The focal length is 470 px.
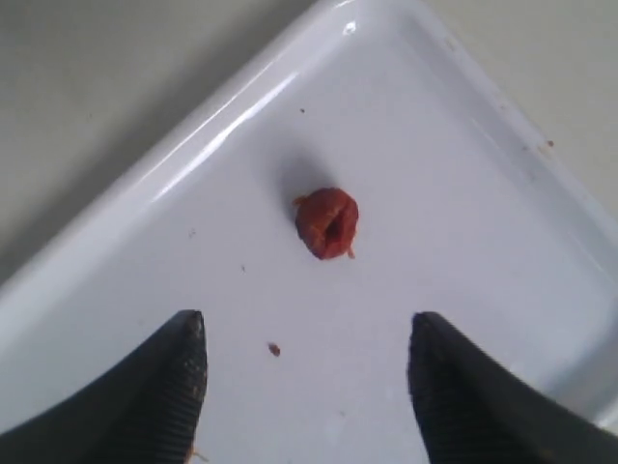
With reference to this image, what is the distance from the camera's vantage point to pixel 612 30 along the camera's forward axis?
0.198 m

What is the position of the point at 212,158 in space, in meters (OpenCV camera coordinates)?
(-0.039, -0.023, 0.199)

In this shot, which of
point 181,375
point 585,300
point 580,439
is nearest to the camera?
point 580,439

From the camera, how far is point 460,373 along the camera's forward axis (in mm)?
88

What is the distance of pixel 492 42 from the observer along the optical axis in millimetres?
199

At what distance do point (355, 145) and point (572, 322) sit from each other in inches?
4.44

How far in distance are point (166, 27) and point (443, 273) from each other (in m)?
0.155

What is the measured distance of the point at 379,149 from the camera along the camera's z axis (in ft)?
0.648

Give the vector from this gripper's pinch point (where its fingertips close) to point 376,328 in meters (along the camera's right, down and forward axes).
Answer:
(0.029, 0.016, 0.077)

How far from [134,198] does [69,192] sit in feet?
0.100

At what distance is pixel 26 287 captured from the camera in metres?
0.200

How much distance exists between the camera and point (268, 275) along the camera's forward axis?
19.9 centimetres

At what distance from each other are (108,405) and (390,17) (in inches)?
6.86

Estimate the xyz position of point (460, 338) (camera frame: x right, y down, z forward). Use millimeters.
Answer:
(32, 27, 101)

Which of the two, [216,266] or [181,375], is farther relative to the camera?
[216,266]

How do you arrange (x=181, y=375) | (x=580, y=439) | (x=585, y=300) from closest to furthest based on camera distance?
(x=580, y=439), (x=181, y=375), (x=585, y=300)

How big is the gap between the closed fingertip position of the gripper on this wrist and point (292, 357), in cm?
8.4

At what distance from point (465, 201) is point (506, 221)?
0.018 meters

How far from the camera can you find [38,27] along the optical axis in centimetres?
20.5

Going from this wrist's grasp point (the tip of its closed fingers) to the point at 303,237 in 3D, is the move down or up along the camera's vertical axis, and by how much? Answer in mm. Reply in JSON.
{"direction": "up", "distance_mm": 22}

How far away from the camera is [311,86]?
199mm

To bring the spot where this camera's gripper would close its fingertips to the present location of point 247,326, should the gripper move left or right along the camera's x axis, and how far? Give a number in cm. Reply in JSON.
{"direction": "left", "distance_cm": 2.4}

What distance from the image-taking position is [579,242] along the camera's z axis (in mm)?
193

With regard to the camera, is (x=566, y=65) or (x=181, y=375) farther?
(x=566, y=65)

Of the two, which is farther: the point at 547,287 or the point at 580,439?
the point at 547,287

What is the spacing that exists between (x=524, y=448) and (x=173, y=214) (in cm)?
16.4

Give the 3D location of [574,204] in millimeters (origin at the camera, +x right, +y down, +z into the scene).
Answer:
(107, -3, 192)
